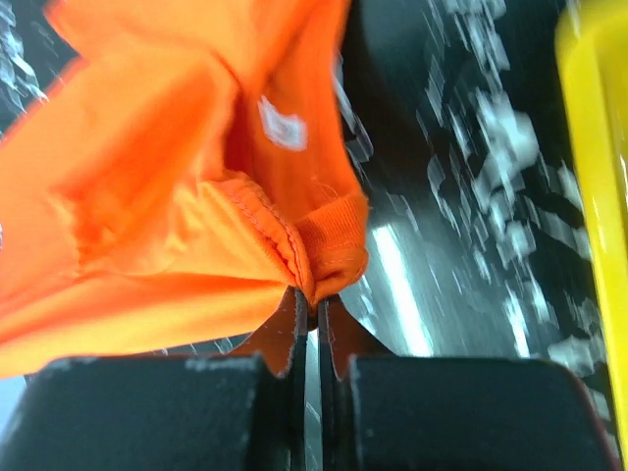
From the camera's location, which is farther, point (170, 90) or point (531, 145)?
point (170, 90)

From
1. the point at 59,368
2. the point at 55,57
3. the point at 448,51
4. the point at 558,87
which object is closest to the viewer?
the point at 59,368

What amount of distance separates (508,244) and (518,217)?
0.057 feet

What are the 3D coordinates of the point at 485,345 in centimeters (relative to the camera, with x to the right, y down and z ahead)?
(10.9, 6.9, 24.9)

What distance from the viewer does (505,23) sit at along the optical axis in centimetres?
19.9

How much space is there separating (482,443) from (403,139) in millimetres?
230

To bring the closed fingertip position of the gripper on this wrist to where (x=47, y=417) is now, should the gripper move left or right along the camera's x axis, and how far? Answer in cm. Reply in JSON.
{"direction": "left", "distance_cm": 2.0}

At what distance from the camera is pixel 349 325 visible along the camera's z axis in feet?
0.319

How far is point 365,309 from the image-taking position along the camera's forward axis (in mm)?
287

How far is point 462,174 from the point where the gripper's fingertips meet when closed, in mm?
133

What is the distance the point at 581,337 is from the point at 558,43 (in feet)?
0.526

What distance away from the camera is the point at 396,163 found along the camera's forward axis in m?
0.248

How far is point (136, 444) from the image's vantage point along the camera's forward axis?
0.098 feet

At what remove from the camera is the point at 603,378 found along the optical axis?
0.717 ft

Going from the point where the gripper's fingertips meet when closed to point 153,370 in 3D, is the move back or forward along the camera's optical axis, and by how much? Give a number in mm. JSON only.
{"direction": "back", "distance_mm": 116}

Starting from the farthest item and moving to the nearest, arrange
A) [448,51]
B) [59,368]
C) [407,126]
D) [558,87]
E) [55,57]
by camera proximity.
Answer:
[55,57]
[407,126]
[448,51]
[558,87]
[59,368]

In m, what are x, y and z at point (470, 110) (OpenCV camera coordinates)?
(0.087, -0.074, 0.219)

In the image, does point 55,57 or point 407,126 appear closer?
point 407,126

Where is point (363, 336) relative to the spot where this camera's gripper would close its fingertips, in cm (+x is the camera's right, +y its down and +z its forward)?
(1.3, 0.3, -5.9)

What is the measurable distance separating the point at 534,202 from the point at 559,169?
0.070 feet

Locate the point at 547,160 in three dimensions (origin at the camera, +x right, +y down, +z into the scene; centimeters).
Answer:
(12.4, -4.3, 20.6)

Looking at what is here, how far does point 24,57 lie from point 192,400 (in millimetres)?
555

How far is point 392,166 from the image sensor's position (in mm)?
249

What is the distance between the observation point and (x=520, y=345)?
23.8 centimetres

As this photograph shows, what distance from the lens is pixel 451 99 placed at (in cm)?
22.2

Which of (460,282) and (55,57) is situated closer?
(460,282)

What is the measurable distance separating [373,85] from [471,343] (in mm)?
180
